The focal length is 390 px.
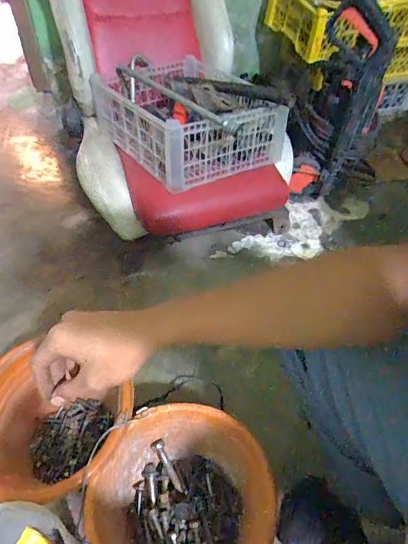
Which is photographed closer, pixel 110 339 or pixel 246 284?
pixel 110 339

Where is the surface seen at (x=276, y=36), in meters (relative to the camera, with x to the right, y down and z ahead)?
(0.233, -0.759, 1.274)

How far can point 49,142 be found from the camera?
1.333 metres

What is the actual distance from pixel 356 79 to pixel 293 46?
41.2 centimetres

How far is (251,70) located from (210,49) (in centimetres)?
37.4

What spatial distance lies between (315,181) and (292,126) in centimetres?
22.3

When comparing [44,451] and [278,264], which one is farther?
[278,264]

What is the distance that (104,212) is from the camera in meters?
0.903

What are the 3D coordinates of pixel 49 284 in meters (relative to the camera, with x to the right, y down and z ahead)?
(-0.404, 0.033, 1.004)

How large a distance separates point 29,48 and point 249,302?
107.8 centimetres

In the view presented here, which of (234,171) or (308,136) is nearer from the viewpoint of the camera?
(234,171)

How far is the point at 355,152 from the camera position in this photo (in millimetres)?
1152

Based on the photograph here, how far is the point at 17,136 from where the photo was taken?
1424 mm

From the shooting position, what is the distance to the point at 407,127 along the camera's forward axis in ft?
4.394

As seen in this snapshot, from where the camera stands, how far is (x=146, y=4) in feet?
3.522

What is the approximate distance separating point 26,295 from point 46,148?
608 mm

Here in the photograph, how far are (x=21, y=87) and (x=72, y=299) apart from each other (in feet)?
3.808

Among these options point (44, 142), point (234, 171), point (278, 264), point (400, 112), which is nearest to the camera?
point (234, 171)

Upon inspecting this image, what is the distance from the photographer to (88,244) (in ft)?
3.514

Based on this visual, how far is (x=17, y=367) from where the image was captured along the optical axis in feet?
2.042

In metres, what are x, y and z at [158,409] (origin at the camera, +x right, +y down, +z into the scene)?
(-0.071, 0.213, 0.592)

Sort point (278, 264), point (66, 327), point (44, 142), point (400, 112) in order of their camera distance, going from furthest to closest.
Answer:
point (400, 112)
point (44, 142)
point (278, 264)
point (66, 327)

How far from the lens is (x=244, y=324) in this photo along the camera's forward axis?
1093mm
